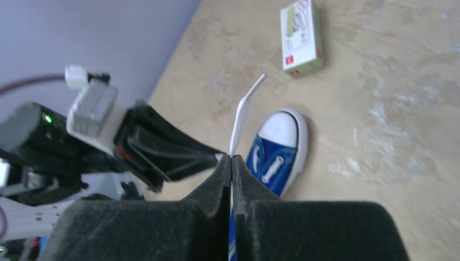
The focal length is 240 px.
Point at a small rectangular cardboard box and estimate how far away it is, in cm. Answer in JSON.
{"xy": [301, 32], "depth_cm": 35.7}
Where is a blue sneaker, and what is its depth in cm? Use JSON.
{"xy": [276, 157], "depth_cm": 33.1}
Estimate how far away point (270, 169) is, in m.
0.329
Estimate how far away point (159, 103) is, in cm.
66.3
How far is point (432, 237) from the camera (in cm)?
24.4
